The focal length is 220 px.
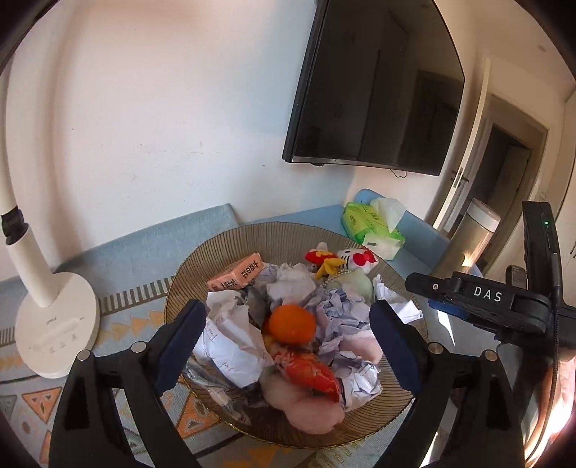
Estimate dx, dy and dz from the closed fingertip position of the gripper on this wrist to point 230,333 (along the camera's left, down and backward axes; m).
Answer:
(0.038, 0.030, -0.012)

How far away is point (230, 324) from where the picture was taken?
0.146 metres

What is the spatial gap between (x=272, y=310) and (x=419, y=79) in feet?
1.822

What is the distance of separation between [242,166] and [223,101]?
11.5 centimetres

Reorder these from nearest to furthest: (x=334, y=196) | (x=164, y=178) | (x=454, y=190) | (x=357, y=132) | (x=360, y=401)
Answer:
(x=360, y=401)
(x=164, y=178)
(x=357, y=132)
(x=334, y=196)
(x=454, y=190)

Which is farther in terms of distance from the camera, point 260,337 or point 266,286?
point 266,286

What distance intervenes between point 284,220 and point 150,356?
1.363 ft

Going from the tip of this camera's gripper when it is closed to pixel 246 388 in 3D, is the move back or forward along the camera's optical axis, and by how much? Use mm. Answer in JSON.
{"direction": "forward", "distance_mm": 23}

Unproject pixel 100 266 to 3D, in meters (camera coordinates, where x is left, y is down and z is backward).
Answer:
(0.268, 0.038, -0.236)

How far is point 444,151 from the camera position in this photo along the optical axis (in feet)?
2.380

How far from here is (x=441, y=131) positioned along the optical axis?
58.7 centimetres

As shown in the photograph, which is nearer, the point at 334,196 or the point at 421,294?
the point at 421,294

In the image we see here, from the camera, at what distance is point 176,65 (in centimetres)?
18.4

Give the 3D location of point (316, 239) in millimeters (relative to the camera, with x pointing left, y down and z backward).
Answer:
(-43, -1, -307)

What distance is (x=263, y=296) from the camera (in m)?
0.213

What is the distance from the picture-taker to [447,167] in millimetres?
1304

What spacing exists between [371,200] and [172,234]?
1.446 ft

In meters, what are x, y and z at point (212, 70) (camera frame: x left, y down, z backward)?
(0.096, -0.224, -0.218)

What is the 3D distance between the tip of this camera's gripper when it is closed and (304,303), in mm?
70

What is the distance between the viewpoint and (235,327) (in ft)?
0.479

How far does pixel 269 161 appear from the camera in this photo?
37.4cm

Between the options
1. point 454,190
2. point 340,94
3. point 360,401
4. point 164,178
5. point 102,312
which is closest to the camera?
point 360,401

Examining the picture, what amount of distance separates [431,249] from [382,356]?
33.7 centimetres

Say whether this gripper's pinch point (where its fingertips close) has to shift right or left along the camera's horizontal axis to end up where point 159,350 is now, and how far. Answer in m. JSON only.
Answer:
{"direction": "left", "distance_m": 0.046}

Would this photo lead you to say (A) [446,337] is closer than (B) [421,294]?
No

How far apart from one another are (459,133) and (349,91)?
69.21 inches

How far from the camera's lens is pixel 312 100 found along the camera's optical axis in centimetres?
23.1
